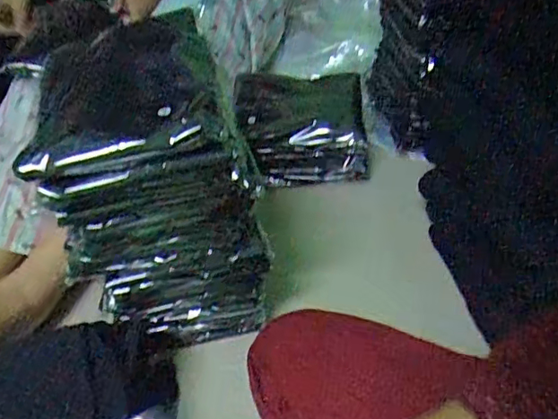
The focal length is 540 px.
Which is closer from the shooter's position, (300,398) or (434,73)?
(300,398)

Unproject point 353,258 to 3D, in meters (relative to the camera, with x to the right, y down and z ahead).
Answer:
(0.110, 0.072, 0.790)

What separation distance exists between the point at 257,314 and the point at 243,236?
0.14 meters

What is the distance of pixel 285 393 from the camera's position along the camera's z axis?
1.532 feet

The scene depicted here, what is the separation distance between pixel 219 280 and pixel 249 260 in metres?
0.04

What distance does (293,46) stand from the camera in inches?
39.25

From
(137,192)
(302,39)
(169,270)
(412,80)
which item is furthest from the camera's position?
(302,39)

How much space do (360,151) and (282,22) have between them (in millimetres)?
368

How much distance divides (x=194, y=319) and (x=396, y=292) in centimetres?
32.2

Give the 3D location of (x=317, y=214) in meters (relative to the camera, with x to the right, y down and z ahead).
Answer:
(0.056, 0.008, 0.796)

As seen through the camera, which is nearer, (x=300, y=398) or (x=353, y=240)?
(x=300, y=398)

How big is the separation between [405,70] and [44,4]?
0.64m

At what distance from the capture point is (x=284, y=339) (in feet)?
1.67

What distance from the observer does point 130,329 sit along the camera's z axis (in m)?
0.60

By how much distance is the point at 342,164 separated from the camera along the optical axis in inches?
30.67

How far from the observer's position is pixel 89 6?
2.958ft

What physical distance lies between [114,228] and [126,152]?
8.4cm

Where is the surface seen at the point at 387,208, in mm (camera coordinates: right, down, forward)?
(161, -1, 791)

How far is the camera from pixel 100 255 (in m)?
0.51

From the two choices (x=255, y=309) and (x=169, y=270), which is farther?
(x=255, y=309)

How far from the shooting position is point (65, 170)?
16.40 inches

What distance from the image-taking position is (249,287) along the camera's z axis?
0.59 m

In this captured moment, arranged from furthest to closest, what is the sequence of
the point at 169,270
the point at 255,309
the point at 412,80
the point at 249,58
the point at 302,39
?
1. the point at 302,39
2. the point at 249,58
3. the point at 412,80
4. the point at 255,309
5. the point at 169,270
